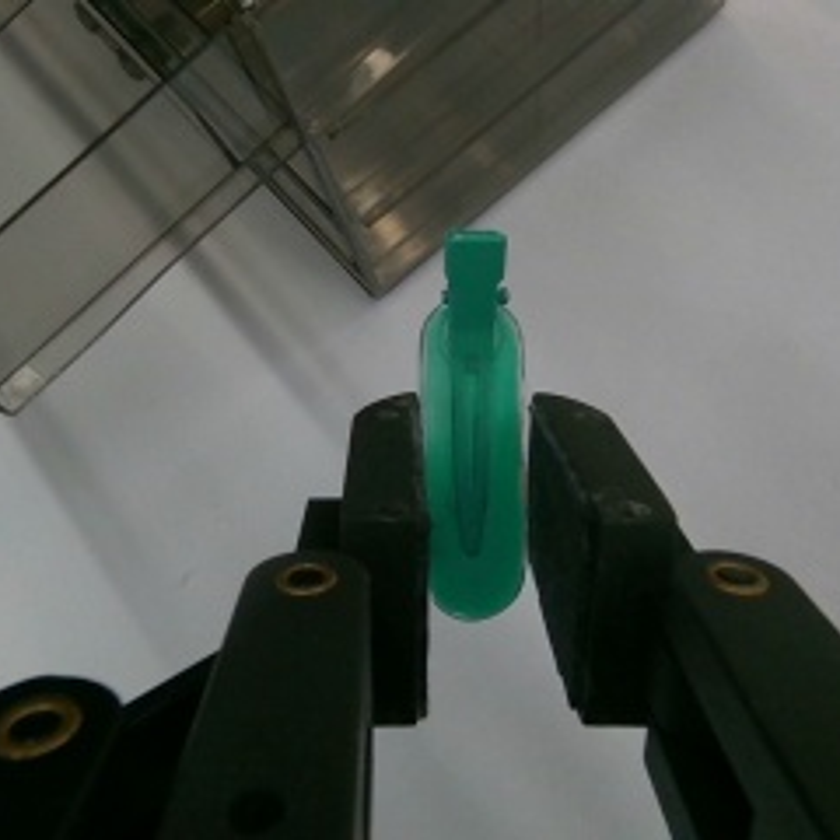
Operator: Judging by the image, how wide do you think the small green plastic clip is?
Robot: 0.012 metres
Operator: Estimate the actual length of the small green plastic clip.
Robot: 0.047 metres
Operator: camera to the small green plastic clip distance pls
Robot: 0.096 metres
